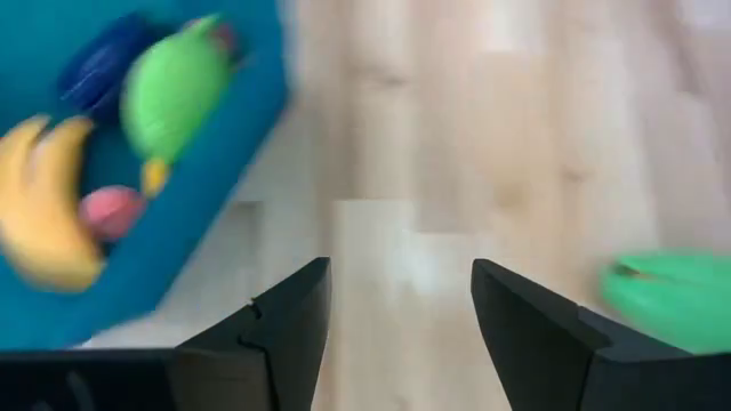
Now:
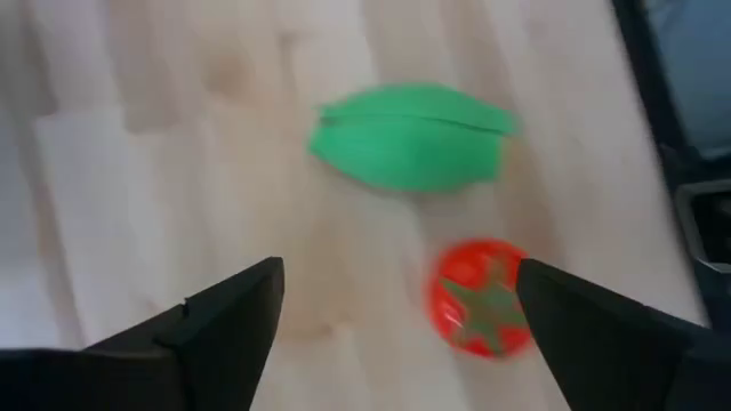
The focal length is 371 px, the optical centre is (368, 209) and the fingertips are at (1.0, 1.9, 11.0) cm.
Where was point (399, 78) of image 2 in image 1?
[682, 244]
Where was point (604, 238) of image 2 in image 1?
out of view
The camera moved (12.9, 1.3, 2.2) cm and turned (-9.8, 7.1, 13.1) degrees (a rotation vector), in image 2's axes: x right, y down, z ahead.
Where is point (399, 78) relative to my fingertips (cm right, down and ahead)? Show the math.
Match in image 1: (682, 244)
Lens distortion: small
With the camera's turn undone = (682, 244) rotated by (9.8, -7.1, -13.1) degrees = (607, 119)
Shift in x = 607 - 399 = 208 px
Pixels from centre = 607 - 368 = 239 px
Depth = (focal length · move right - pixels from centre · move ahead) / shift = (371 · 12.9 - 239 · 2.2) / 208 = (4785.9 - 525.8) / 208 = 4260.1 / 208 = 20.5 cm
Right of the camera = (x - centre x) · depth / focal length = (399 - 368) · 20.5 / 371 = 1.7 cm
Down from the camera = (y - centre y) · depth / focal length = (78 - 209) · 20.5 / 371 = -7.2 cm
From the fingertips = (right, down, depth) - fingertips = (1.7, -7.2, 20.5) - (1.0, 1.9, 11.0) = (0.7, -9.1, 9.5) cm
Is that point where the fingertips would close? no
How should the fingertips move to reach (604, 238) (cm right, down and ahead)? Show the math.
Match in image 1: out of view, so can't triangulate
Depth ≈ 20.5 cm
Right of the camera ≈ 13.2 cm
Down from the camera ≈ 1.6 cm
From the fingertips = (right, down, depth) - fingertips = (13.2, 1.6, 20.5) - (1.0, 1.9, 11.0) = (12.2, -0.3, 9.5) cm
Is that point where the fingertips would close? no
